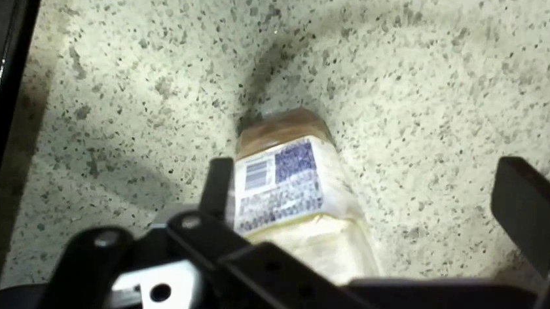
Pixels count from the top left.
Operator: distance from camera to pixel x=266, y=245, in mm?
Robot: That's 100 millimeters.
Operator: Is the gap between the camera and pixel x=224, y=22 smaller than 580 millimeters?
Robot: yep
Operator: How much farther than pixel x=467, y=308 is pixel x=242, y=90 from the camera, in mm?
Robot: Close to 225 millimeters.
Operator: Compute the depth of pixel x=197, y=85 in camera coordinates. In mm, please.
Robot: It's roughly 315 millimeters from the lens.
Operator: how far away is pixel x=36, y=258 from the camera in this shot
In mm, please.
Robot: 352 millimeters.
